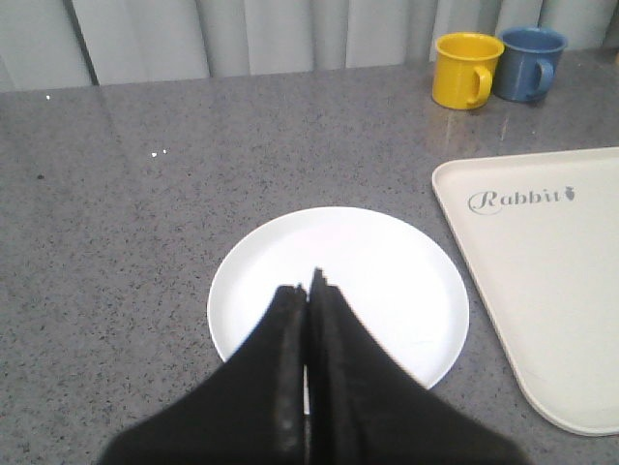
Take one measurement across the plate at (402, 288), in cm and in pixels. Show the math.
Physical span ≈ 18.5 cm
Opposite edges: (215, 273), (467, 308)
Span in pixels = sqrt((467 - 215)^2 + (308 - 273)^2) = 254 px
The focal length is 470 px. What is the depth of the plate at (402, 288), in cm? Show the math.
Depth = focal length * physical span / span in pixels = 470 * 18.5 / 254 = 34.2 cm
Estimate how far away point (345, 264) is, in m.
0.391
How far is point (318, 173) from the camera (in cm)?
48.7
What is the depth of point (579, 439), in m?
0.278
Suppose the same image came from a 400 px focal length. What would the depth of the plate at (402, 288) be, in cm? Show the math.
Depth = focal length * physical span / span in pixels = 400 * 18.5 / 254 = 29.1 cm
